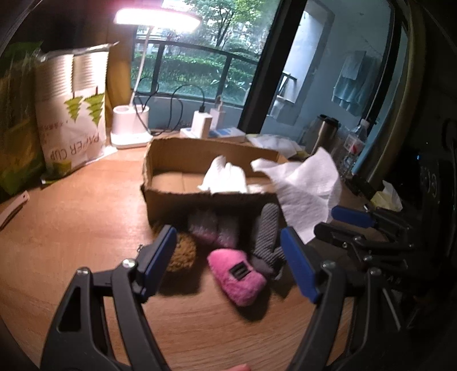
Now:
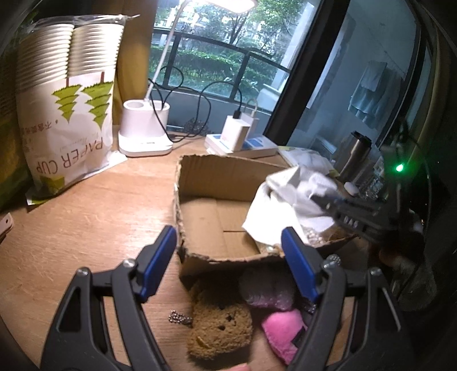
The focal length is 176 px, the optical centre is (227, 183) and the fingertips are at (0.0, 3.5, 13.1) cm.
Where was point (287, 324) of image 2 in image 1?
[226, 256]
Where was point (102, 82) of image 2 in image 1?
[96, 93]
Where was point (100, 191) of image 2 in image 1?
[97, 171]
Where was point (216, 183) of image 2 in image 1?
[182, 160]
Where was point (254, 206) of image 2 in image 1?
[209, 172]
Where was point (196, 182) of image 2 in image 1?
[165, 159]
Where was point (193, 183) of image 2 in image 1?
[163, 160]
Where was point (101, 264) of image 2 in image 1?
[95, 216]
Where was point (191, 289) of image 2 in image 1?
[153, 225]
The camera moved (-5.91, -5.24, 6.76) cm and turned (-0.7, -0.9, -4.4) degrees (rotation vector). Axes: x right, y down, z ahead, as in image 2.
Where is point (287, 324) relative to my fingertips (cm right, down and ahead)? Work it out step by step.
Match in image 1: (226, 256)
Lens distortion: too large to triangulate
Estimated depth ≈ 11.6 cm
Right of the camera ≈ 5.6 cm
Down from the camera ≈ 13.1 cm
Offset = (right, down, depth) − fingertips = (5.6, 13.1, 11.6) − (0.0, 3.5, 13.1) = (5.6, 9.6, -1.5) cm
Would the fingertips close on that exact spot? no
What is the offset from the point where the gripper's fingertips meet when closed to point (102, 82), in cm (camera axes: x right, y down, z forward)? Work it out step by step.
Match in image 1: (96, 93)
Lens distortion: too large to triangulate
Estimated depth ≈ 14.0 cm
Right of the camera ≈ -14.6 cm
Down from the camera ≈ -12.0 cm
Offset = (right, down, depth) − fingertips = (-14.6, -12.0, 14.0) − (0.0, 3.5, 13.1) = (-14.6, -15.5, 0.9) cm
Would the fingertips close on that exact spot? no
